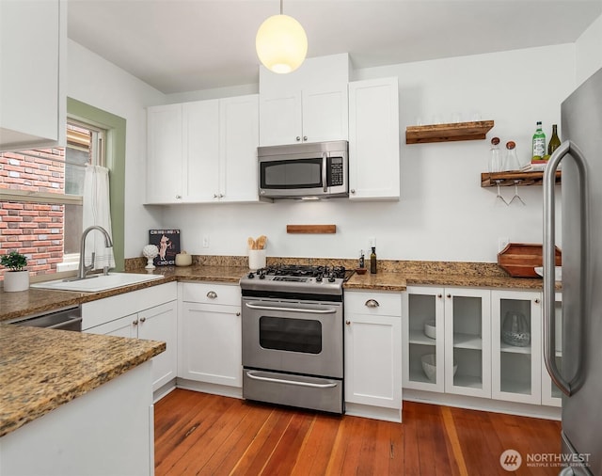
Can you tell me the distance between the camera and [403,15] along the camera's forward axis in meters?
2.18

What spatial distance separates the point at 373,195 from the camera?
8.41 ft

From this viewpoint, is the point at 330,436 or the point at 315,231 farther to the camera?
the point at 315,231

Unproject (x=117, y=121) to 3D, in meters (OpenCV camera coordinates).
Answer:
(-1.54, -0.98, 2.85)

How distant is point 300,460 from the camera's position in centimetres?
187

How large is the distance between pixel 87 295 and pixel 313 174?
1.68 metres

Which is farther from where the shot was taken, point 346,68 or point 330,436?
point 346,68

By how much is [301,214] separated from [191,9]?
1.68 meters

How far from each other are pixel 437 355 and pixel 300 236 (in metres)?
1.45

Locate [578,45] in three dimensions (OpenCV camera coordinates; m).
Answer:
(2.01, -1.40, 2.46)

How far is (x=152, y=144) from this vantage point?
10.2 feet

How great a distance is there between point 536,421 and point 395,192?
5.83 ft

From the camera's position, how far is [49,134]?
0.95m

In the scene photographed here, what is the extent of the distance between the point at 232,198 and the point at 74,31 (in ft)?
5.15

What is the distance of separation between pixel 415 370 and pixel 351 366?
0.58 metres

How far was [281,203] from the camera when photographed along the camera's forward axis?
3090mm

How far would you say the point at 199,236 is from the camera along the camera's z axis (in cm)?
334

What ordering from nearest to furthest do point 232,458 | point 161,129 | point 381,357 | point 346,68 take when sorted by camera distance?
point 232,458, point 381,357, point 346,68, point 161,129

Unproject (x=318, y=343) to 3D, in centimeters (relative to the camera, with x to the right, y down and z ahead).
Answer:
(12, 72, 231)

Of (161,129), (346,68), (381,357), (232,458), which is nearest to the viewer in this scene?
(232,458)

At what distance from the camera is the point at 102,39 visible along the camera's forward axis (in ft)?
8.07

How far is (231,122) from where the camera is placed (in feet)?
9.48

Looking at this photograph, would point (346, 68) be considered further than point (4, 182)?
Yes
